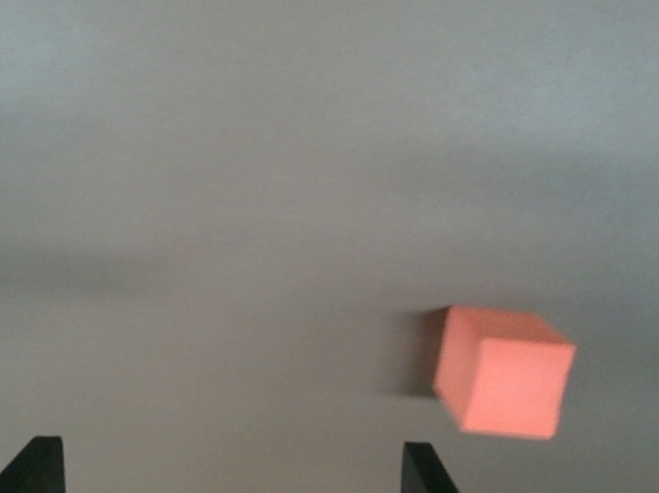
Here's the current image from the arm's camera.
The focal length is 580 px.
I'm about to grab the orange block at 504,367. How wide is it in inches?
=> 3.1 inches
